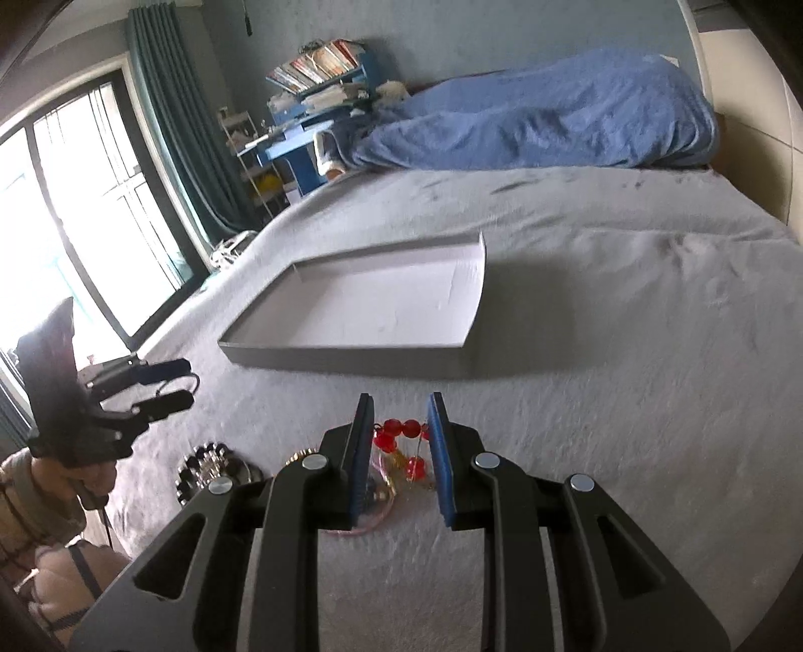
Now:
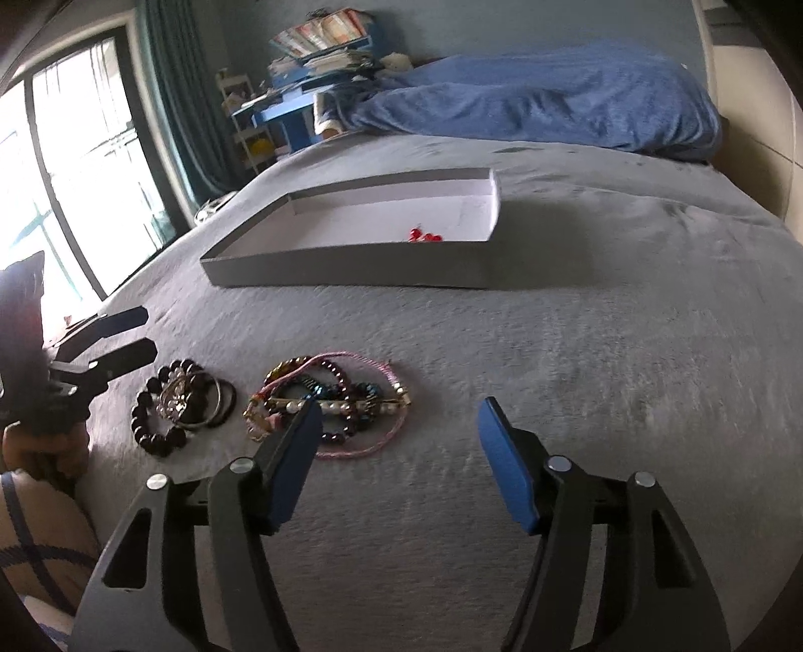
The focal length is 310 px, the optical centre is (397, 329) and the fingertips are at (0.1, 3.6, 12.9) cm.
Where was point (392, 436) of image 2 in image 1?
[382, 519]
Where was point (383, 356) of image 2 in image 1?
[378, 450]
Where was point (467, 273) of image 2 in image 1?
[449, 369]
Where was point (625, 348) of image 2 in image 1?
[587, 437]
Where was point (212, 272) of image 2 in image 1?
[228, 354]
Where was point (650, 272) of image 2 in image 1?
[632, 341]
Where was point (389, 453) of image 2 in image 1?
[379, 532]
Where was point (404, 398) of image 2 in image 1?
[392, 490]
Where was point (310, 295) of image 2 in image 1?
[318, 383]
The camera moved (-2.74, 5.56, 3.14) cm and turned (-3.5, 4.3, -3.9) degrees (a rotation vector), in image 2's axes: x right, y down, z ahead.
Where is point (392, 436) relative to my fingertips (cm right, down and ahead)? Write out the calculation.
Match in image 1: (382, 519)
Lens distortion: too large to triangulate
Depth ~ 14.0 cm
Right of the camera ~ -0.3 cm
Down from the camera ~ 5.1 cm
From the fingertips = (right, down, depth) - fingertips = (-0.3, 5.1, 14.0) - (0.1, 3.6, 12.9) = (-0.4, 1.5, 1.1) cm
If I closed now, would that point be between the fingertips? maybe
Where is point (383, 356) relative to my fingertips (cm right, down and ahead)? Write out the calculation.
Match in image 1: (378, 450)
Lens distortion: too large to triangulate
Depth ~ 18.0 cm
Right of the camera = (x - centre x) * depth / focal length = (383 - 397) * 18.0 / 310 = -0.8 cm
Down from the camera = (y - centre y) * depth / focal length = (356 - 329) * 18.0 / 310 = 1.6 cm
From the fingertips = (right, down, depth) - fingertips = (-0.8, 1.6, 18.0) - (0.1, 3.6, 12.9) = (-0.9, -2.0, 5.1) cm
If I closed now, would that point be between the fingertips? no
